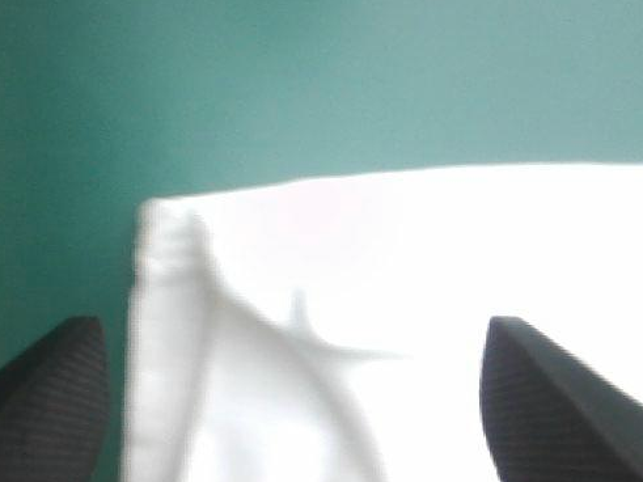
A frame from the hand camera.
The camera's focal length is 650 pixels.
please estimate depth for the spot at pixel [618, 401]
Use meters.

0.091 meters, roughly.

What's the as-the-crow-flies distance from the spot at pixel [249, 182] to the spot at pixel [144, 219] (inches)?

Roughly 1.5 inches in a straight line.

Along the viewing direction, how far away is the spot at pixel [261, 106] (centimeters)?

Approximately 22.7 centimeters.

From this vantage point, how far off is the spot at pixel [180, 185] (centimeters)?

Looks like 21.7 centimeters.

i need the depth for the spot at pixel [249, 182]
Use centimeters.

I'd say 22.1 centimeters.

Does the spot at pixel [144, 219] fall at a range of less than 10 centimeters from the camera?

No.

